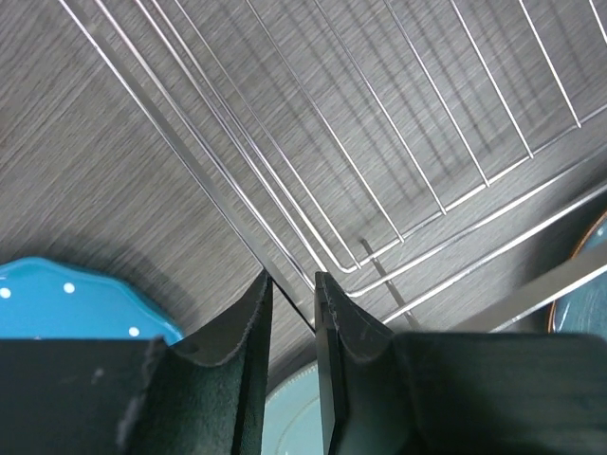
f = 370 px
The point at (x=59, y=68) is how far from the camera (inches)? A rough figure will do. ~9 inches
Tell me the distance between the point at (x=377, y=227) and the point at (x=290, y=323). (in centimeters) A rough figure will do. ~9 centimeters
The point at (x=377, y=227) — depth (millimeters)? ~248 millimeters
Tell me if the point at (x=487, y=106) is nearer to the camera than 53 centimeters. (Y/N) Y
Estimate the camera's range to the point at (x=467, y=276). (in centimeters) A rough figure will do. ~26 centimeters
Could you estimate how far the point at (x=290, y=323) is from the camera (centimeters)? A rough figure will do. ~26 centimeters
